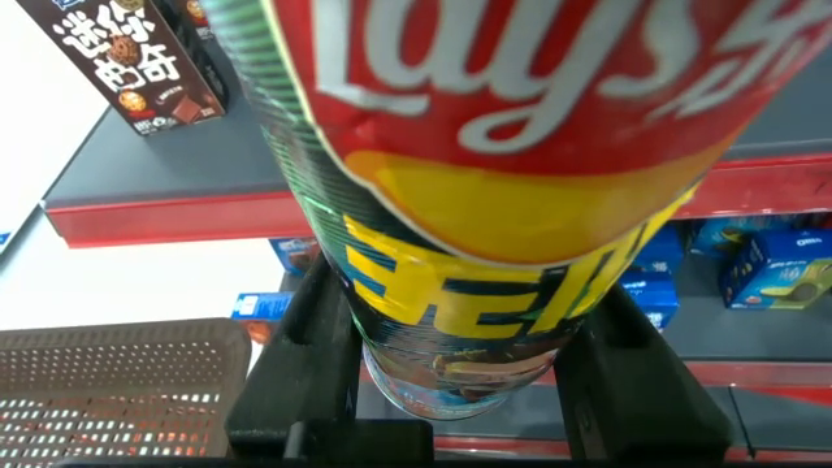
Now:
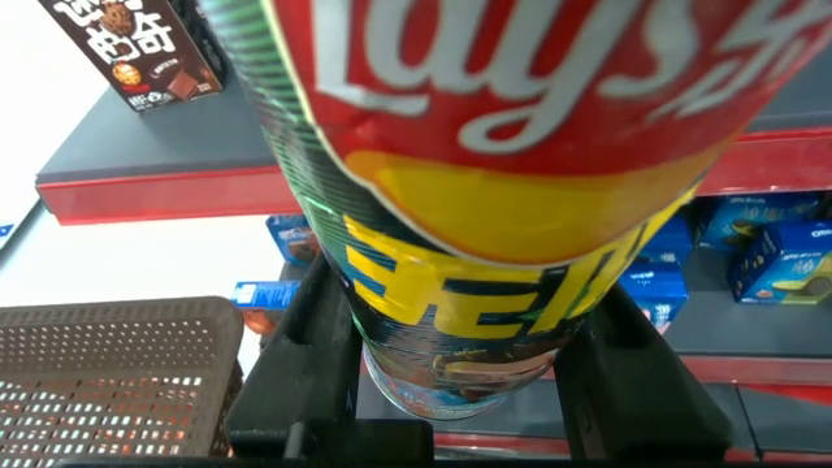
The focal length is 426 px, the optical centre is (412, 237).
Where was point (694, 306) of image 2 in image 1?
[687, 312]
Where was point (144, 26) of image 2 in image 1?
[150, 57]
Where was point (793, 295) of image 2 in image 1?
[781, 301]
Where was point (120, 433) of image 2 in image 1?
[133, 449]
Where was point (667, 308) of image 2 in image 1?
[659, 316]
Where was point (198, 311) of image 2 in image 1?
[207, 332]
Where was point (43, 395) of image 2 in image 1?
[55, 413]
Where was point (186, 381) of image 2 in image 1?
[195, 398]
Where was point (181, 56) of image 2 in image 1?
[185, 83]
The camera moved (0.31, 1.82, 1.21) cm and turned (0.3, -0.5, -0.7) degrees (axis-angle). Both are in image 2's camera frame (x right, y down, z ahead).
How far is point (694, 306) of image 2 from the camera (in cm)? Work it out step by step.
Same point in image 1: (687, 312)
Lens distortion: small
Corrected for the turn = (687, 312) rotated by (-0.3, 0.5, 0.7) degrees = (692, 318)
Shift in y = 318 - 306 = 12 px
Pixels from centre = 318 - 237 = 81 px
Depth = (focal length * move down - pixels from centre * move ahead) / shift = (426 * 1.82 - 81 * 1.21) / 12 = (775.32 - 98.01) / 12 = 677.31 / 12 = 56.4 cm
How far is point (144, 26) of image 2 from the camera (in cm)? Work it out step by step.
Same point in image 1: (150, 57)
Lens distortion: small
Corrected for the turn = (150, 57) rotated by (-0.3, 0.5, 0.7) degrees = (158, 57)
Shift in y = 57 - 26 = 31 px
Pixels from centre = 57 - 237 = -180 px
Depth = (focal length * move down - pixels from centre * move ahead) / shift = (426 * 1.82 - (-180) * 1.21) / 31 = (775.32 - (-217.8)) / 31 = 993.12 / 31 = 32.0 cm
